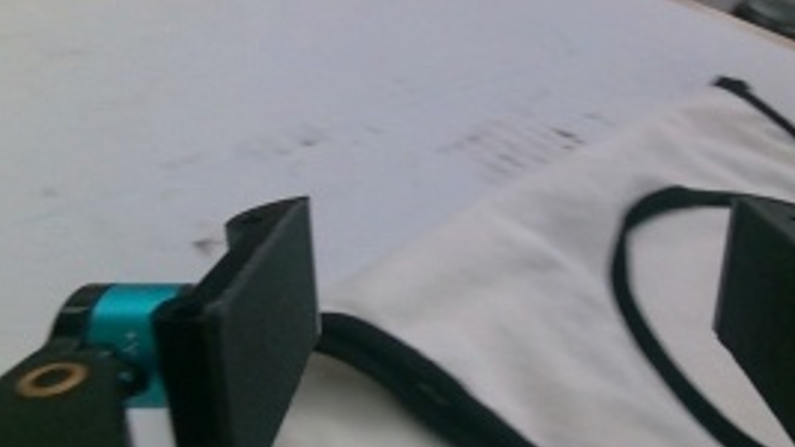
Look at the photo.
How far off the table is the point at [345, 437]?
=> It's 0 centimeters up.
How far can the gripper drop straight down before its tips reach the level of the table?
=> The drop is 7 centimeters.
